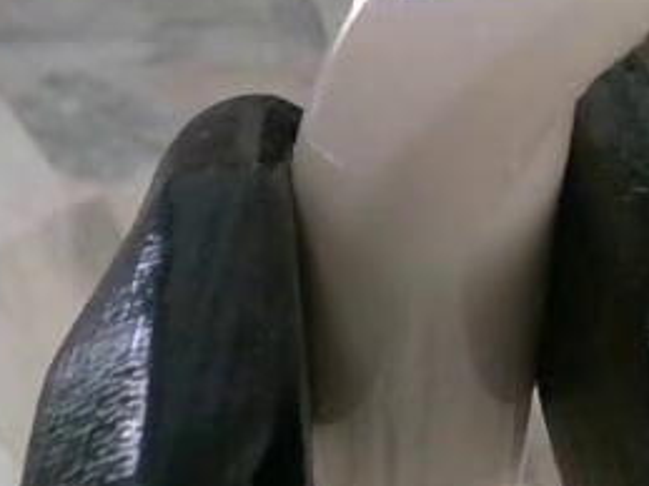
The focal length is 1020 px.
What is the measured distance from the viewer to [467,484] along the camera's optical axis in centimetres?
9.3

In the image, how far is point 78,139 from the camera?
3.958ft

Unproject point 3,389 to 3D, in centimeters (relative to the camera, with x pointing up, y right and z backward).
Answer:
(-13.5, -29.9, -94.6)

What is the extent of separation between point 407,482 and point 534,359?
0.62 inches

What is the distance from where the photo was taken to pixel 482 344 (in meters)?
0.078

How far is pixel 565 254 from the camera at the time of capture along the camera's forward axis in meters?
0.074

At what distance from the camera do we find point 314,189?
0.072 m

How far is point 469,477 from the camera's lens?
0.092 metres

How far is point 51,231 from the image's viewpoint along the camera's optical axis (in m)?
1.095

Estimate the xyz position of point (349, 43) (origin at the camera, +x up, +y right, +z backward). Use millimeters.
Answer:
(14, 2, -71)

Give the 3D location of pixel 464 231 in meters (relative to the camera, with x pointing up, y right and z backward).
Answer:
(0.001, 0.009, -0.069)

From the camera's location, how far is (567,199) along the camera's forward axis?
73 millimetres

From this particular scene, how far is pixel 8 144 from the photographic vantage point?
3.882ft
